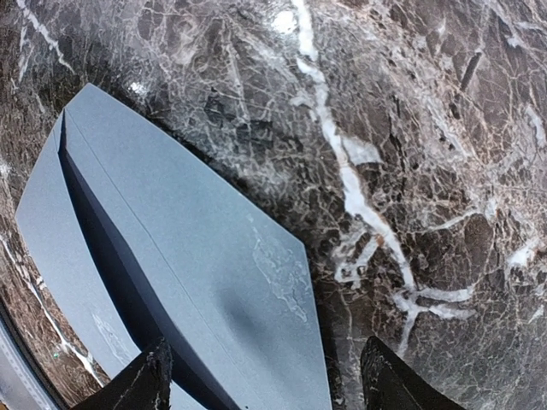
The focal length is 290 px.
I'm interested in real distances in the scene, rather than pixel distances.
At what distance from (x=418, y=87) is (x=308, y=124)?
0.039m

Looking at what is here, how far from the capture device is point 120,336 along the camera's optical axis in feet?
0.411

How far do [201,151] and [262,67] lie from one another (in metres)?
0.038

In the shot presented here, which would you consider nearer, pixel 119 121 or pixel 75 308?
pixel 119 121

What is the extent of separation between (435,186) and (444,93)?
31 millimetres

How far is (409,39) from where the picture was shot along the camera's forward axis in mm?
78

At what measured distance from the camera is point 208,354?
0.119 metres

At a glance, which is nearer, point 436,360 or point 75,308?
point 436,360

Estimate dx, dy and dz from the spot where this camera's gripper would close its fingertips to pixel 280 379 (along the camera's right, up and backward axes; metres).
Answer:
(0.006, -0.021, -0.015)

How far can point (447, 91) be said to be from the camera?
78mm

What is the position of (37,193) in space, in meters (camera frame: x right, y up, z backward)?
(-0.136, 0.007, -0.138)

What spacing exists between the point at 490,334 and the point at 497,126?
8.0 cm

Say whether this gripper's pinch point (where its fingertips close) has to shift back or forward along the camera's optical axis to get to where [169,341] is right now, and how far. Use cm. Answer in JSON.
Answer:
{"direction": "forward", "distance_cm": 3.0}

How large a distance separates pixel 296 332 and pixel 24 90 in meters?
0.214

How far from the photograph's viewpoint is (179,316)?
0.393 feet

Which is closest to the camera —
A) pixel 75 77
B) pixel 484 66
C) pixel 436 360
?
pixel 484 66

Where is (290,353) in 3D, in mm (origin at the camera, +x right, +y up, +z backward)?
(10, -57, -104)

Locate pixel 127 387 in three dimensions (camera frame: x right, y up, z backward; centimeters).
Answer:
(-3.6, -4.8, -6.1)

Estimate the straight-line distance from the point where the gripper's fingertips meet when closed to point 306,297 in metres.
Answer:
0.025

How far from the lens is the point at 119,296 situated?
0.415 ft

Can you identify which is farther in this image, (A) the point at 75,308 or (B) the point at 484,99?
(A) the point at 75,308

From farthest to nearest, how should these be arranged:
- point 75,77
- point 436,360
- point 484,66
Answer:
1. point 75,77
2. point 436,360
3. point 484,66

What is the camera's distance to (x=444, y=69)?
0.077m

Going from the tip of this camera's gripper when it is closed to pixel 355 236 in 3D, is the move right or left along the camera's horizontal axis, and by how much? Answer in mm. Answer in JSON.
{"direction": "right", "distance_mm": 30}

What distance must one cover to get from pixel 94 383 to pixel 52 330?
2.12 inches

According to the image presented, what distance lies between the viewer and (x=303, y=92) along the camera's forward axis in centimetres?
9.2

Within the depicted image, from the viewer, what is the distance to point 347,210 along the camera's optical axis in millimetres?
96
